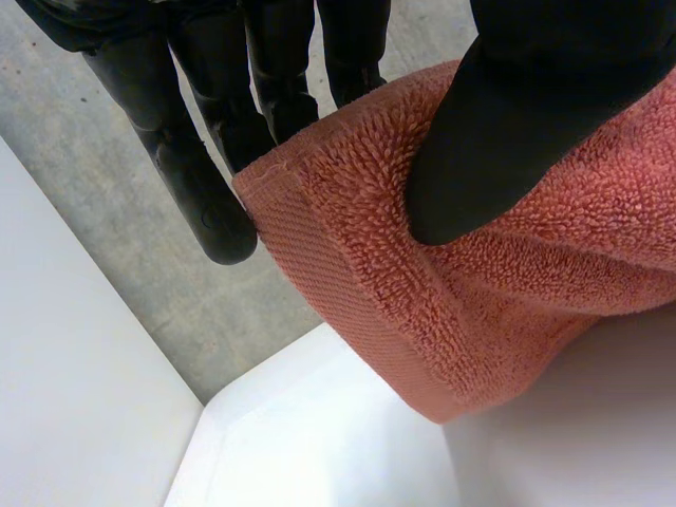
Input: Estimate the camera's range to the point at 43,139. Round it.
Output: 59 cm
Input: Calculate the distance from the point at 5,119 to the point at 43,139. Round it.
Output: 5 cm
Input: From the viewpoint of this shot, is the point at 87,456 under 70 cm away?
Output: yes
